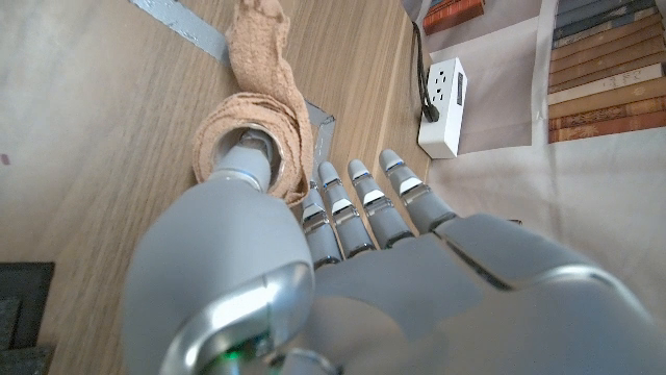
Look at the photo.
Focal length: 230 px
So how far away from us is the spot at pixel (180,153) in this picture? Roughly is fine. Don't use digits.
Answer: One hundred fifty-six millimetres
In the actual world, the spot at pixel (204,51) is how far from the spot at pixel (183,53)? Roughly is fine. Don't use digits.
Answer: Fourteen millimetres
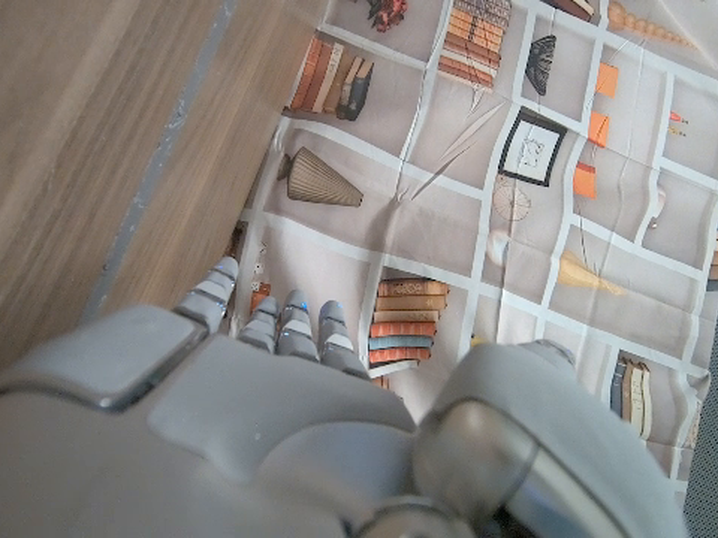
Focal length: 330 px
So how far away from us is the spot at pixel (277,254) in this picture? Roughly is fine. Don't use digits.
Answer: Four hundred eighty-eight millimetres
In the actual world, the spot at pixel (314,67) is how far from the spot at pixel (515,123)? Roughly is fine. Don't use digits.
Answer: Three hundred fifty-six millimetres
